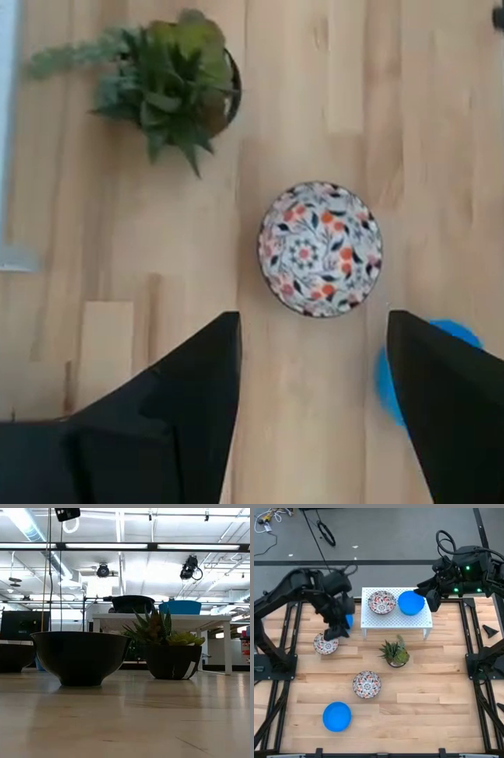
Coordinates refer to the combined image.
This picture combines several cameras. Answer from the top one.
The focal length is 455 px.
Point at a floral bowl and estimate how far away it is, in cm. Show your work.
Position in the image: (318, 251)
Edge pixels: (320, 182), (320, 317)
Apparent size = 317 − 182 = 135 px
True size ≈ 12.2 cm
Distance from the camera = focal length × true size / apparent size = 455 × 12.2 / 135 = 41.1 cm
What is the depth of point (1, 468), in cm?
3.5
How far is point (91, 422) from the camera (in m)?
0.057
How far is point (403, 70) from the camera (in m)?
0.517
